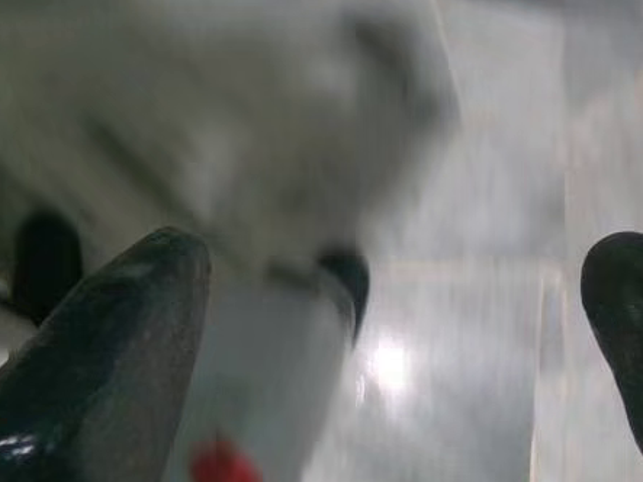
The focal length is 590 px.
**Which is more close to camera, the point at (476, 52) or the point at (160, 320)?**
The point at (160, 320).

**How much distance separates the camera from the point at (524, 262), in centimeters?**
61.3 cm.

**please estimate depth for the point at (63, 248)
Answer in centimeters.**
65.7 cm.

**depth from camera for the point at (420, 60)
Answer in centimeters.**
61.9 cm.

**How much distance separates the camera from the point at (308, 188), in centimeters?**
63.0 cm.

